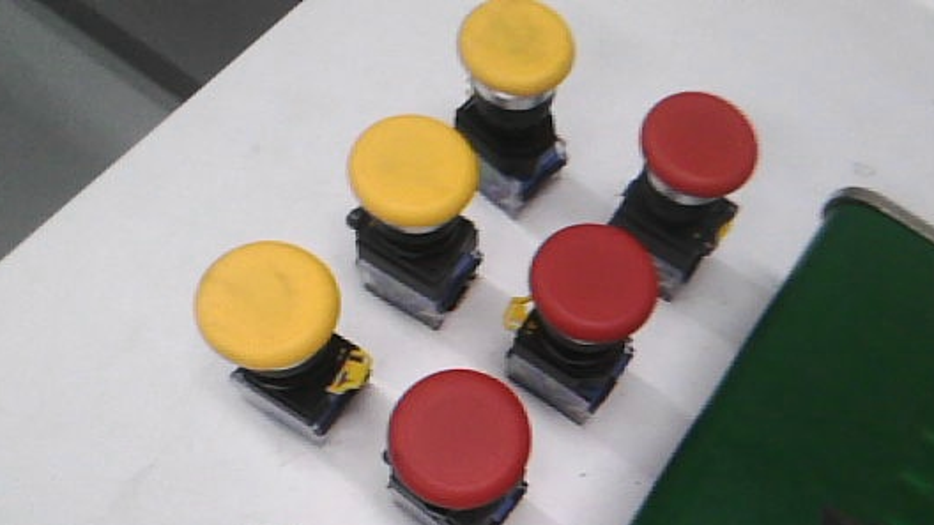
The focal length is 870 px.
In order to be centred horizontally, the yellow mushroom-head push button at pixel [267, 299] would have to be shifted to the right.
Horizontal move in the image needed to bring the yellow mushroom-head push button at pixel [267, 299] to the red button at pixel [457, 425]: right.
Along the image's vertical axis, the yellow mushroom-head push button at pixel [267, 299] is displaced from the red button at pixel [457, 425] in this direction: up.
